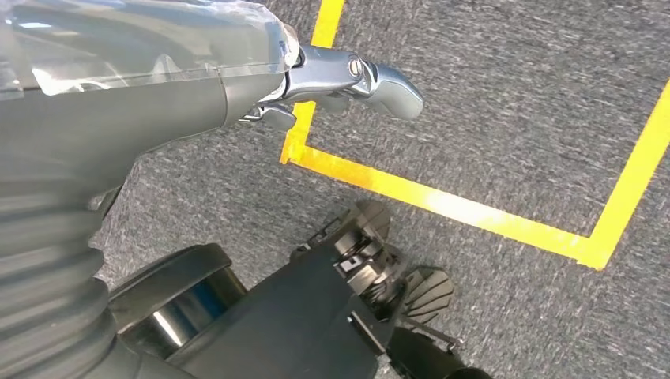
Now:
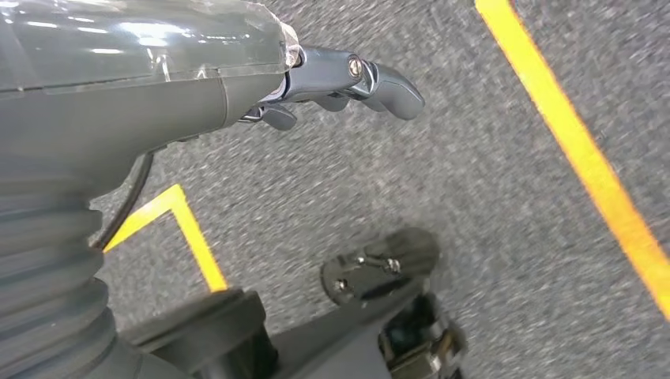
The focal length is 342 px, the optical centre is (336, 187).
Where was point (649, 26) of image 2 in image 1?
out of view
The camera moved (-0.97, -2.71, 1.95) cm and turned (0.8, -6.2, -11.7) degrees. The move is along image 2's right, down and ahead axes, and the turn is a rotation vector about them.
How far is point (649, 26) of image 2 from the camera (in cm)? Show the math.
Same point in image 1: out of view, so can't triangulate
Depth by eye ≈ 27.8 cm
